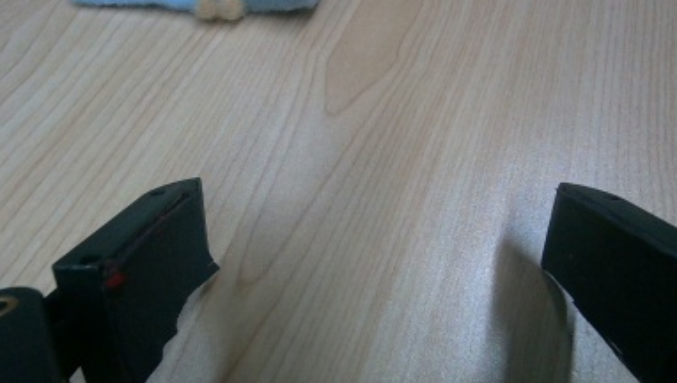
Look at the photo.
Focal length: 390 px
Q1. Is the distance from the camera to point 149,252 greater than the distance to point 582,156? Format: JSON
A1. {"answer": false}

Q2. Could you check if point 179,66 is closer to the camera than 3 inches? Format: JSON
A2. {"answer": false}

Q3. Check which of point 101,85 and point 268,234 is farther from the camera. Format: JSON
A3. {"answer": "point 101,85"}

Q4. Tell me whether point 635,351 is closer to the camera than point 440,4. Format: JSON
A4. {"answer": true}

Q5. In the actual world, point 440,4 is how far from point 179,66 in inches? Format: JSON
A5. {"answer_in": 4.0}

